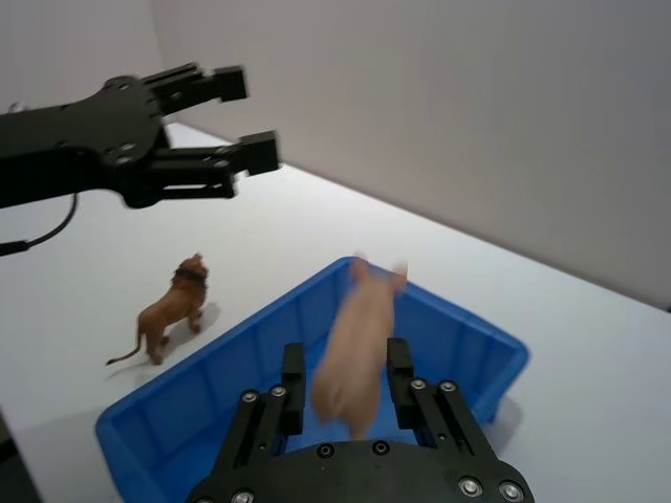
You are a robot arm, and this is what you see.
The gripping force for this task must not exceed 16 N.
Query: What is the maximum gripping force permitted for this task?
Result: The maximum permitted gripping force is 16 N.
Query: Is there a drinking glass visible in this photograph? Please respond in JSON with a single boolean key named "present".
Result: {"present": false}
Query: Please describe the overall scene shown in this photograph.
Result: Two black robotic grippers are positioned over a white surface that stands against a plain, pale wall. A blurred, pinkish toy animal appears between the fingers of the nearer gripper, above an open blue container. A brown toy lion stands on the surface to the left of the container.
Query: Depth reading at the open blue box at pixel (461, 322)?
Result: 12.4 in
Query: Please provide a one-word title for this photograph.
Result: Robotics
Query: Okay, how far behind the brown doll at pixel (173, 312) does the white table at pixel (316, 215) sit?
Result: 8.3 in
